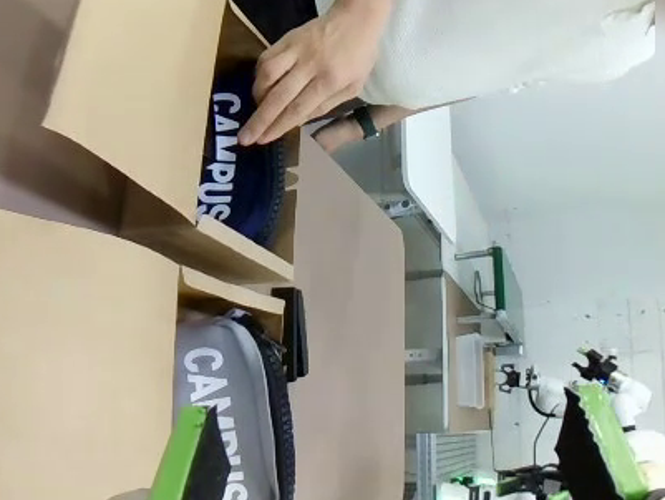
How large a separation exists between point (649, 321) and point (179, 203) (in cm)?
342.8

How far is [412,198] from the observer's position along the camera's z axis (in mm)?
1631

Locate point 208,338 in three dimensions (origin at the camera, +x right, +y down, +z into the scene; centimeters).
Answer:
(-11.5, 8.1, 54.4)

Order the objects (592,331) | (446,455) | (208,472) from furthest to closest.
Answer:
(592,331) → (446,455) → (208,472)

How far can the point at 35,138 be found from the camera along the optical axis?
1.409ft

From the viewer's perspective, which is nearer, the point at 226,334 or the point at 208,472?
the point at 208,472

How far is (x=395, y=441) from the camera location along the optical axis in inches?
46.26

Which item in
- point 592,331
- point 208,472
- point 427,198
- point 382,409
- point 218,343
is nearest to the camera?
point 208,472

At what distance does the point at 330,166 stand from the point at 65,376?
2.344ft

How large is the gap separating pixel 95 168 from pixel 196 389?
219 millimetres

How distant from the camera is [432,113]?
188.1cm

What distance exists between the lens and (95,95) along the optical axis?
34.8 centimetres

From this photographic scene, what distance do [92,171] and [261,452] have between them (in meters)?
0.29

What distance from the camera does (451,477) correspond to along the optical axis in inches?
87.80

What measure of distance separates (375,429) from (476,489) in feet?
4.40

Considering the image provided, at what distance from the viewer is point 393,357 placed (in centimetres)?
121.3

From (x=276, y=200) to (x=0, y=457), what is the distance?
16.13 inches

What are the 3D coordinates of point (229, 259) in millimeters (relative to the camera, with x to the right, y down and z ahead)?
(-97, 9, 564)

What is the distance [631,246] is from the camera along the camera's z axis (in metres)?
3.40

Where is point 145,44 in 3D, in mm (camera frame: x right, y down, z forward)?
(-136, -148, 403)

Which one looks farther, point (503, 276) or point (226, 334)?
point (503, 276)

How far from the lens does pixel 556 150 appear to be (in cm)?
322.5

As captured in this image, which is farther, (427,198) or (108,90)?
(427,198)
